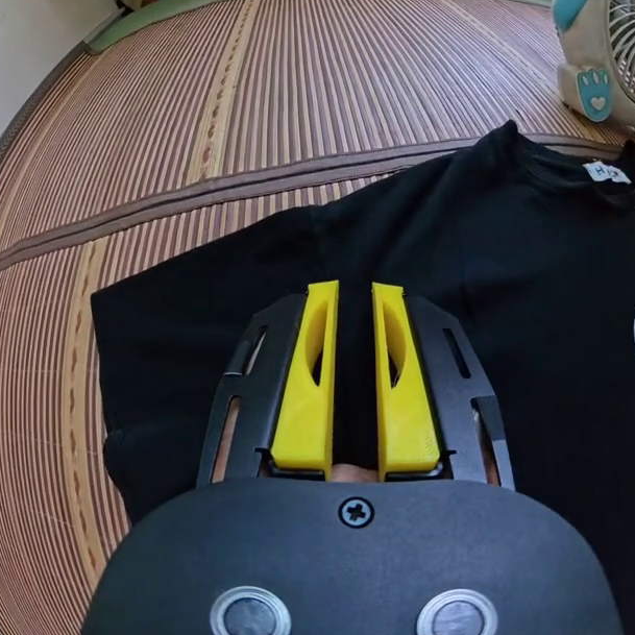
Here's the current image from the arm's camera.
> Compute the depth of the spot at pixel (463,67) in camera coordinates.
It's 242 millimeters away.
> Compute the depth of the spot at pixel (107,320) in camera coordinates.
It's 198 millimeters away.
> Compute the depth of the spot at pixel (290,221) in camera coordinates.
It's 193 millimeters away.
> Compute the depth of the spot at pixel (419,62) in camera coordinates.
It's 251 millimeters away.
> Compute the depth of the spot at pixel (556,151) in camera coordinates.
It's 183 millimeters away.
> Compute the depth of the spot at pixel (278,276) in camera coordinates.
It's 187 millimeters away.
